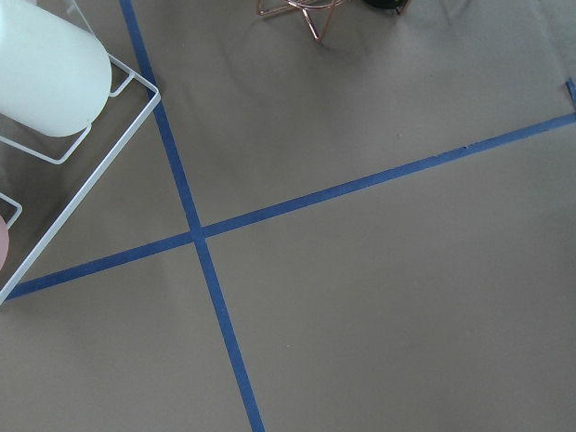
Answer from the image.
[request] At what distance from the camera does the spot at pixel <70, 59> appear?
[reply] 26.2 centimeters
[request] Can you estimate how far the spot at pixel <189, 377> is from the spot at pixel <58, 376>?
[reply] 10.5 centimeters
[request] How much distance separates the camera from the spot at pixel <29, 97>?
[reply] 25.3 centimeters
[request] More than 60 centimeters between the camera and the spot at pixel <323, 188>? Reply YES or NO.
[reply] NO
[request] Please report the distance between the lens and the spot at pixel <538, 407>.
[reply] 39.6 centimeters
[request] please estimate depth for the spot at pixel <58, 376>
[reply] 34.9 centimeters
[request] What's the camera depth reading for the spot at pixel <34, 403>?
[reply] 34.4 centimeters
